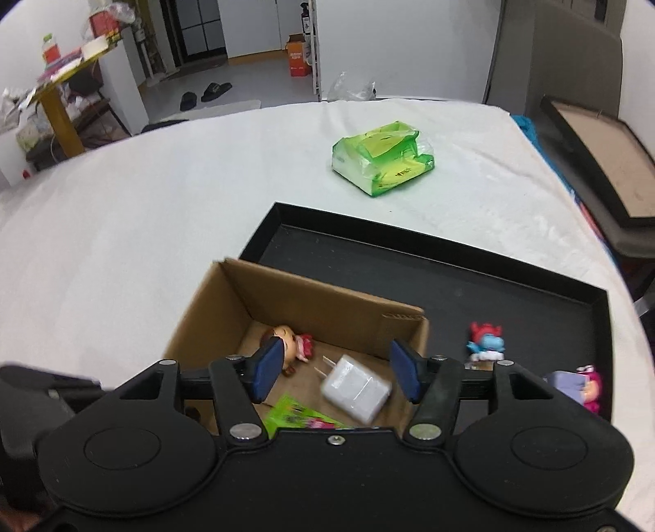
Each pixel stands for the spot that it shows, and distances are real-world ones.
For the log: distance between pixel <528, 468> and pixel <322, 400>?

approximately 22.1 centimeters

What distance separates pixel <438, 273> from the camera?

approximately 31.8 centimeters

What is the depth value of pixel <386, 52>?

approximately 121.2 centimeters

